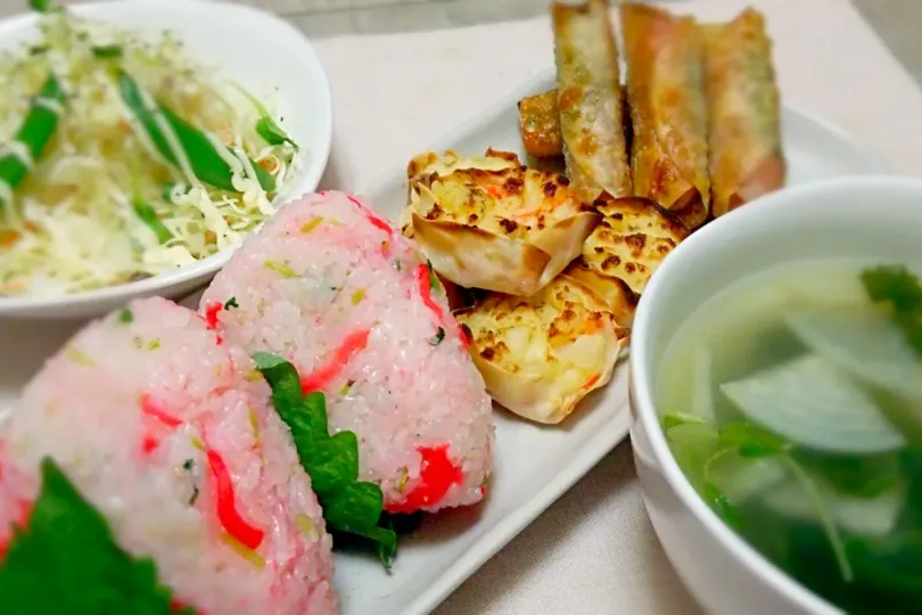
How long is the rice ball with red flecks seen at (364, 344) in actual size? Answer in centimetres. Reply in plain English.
9 centimeters.
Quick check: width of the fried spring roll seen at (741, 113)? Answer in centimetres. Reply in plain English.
Around 2 centimeters, I'd say.
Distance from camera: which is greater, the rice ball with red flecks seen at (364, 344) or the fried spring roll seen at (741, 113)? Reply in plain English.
It would be the fried spring roll.
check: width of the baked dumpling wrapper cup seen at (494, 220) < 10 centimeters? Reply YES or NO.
YES.
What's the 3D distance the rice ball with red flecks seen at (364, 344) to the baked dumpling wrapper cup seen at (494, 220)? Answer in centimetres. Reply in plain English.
Close to 6 centimeters.
